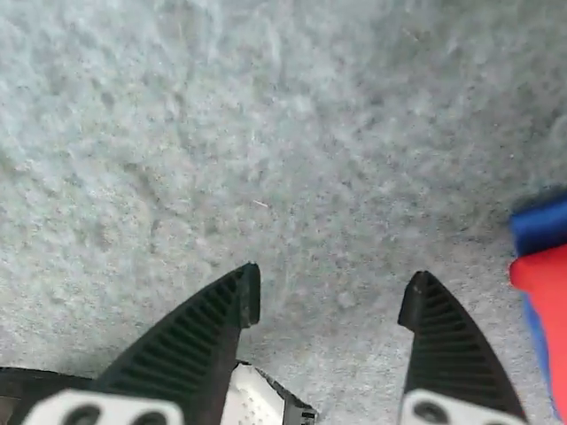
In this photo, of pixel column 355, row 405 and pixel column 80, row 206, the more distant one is pixel column 355, row 405.
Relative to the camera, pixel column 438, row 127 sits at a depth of 15.6 centimeters.
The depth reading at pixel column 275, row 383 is 26.7 centimeters.
